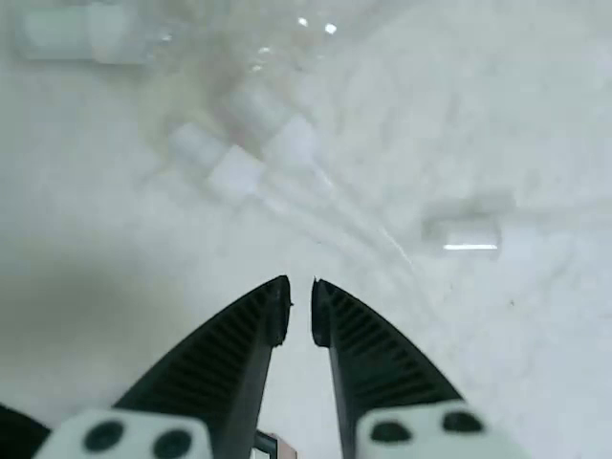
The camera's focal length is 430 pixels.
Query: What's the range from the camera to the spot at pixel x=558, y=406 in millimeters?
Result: 235 millimeters
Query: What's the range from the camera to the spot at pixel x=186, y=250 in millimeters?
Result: 202 millimeters
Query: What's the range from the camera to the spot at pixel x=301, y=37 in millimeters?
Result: 181 millimeters
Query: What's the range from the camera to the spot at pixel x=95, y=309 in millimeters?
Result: 206 millimeters
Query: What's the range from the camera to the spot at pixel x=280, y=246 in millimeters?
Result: 204 millimeters
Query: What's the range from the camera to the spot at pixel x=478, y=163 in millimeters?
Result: 199 millimeters
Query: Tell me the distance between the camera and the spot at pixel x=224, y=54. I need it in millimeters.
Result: 182 millimeters
